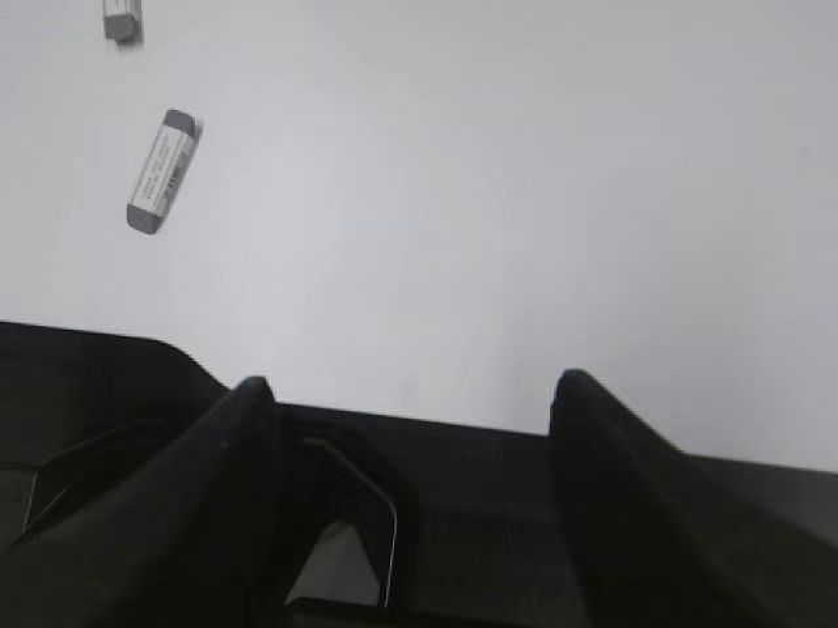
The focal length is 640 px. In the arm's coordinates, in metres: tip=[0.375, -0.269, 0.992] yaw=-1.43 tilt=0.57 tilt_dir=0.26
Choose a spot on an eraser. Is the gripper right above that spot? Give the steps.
Eraser: at (161, 172)
Spot straight below the gripper: (438, 395)
Gap right in the image ≈ -0.144 m
Gap up in the image ≈ 0.116 m
Image right, in the arm's axes = (cos(yaw), sin(yaw)) = (cos(-1.43), sin(-1.43)) = (0.140, -0.990)
Image up, in the arm's axes = (-sin(yaw), cos(yaw)) = (0.990, 0.140)
Move = gap right × image right + gap up × image up = -0.144 × (0.140, -0.990) + 0.116 × (0.990, 0.140) = (0.095, 0.159) m
New position = tip + move = (0.375, -0.269) + (0.095, 0.159) = (0.470, -0.110) m
Length of the move = √(0.095² + 0.159²) = 0.185 m
Lined up (within 0.02 m)? 0.185 ≥ 0.02, so no
